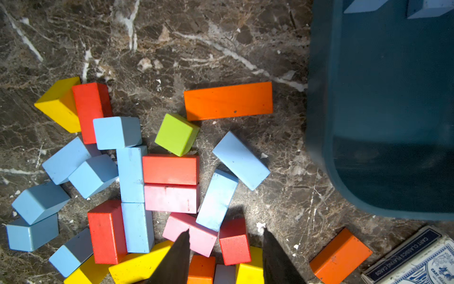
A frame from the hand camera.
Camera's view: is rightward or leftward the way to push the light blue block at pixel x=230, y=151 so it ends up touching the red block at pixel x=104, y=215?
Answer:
leftward
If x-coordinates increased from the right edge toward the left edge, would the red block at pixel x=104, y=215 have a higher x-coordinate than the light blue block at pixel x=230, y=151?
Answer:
yes
